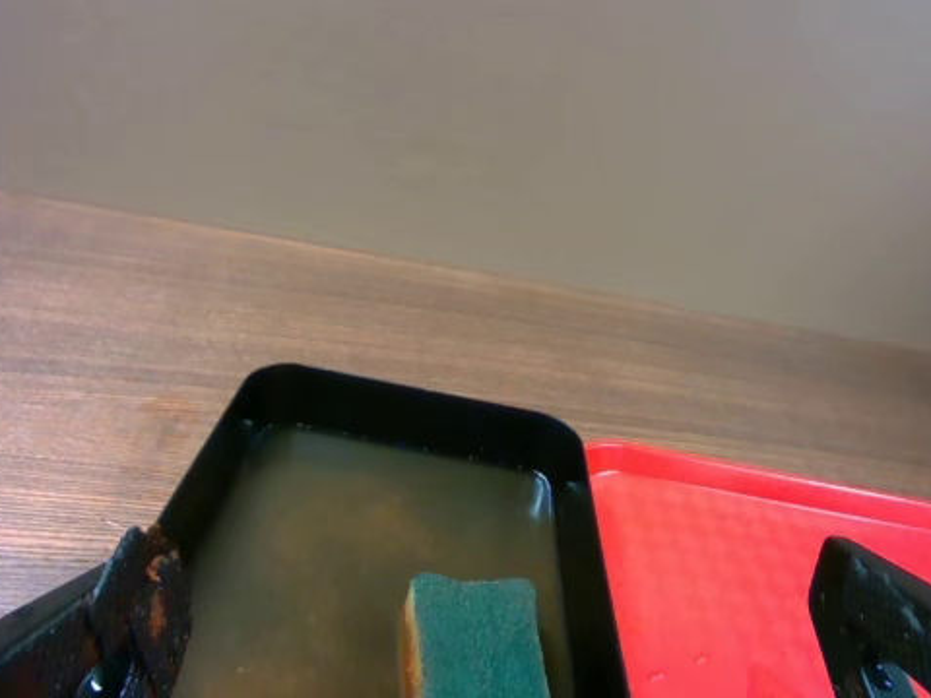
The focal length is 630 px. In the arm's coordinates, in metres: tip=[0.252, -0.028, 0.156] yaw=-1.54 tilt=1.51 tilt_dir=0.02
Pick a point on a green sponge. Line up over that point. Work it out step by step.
Green sponge: pixel (470, 619)
Spot straight below the gripper: below the picture
Offset right in the picture ≈ 0.023 m
Offset up in the picture ≈ 0.098 m
Picture right, in the arm's axes = (cos(yaw), sin(yaw)) = (cos(-1.54), sin(-1.54)) = (0.031, -1.000)
Picture up, in the arm's axes = (-sin(yaw), cos(yaw)) = (1.000, 0.031)
Move = offset right × picture right + offset up × picture up = 0.023 × (0.031, -1.000) + 0.098 × (1.000, 0.031) = (0.099, -0.020) m
Goal = tip + move = (0.252, -0.028) + (0.099, -0.020) = (0.351, -0.048) m
Length of the move = √(0.099² + (-0.020)²) = 0.101 m
Lined up already (within 0.02 m)? 0.101 ≥ 0.02, so no
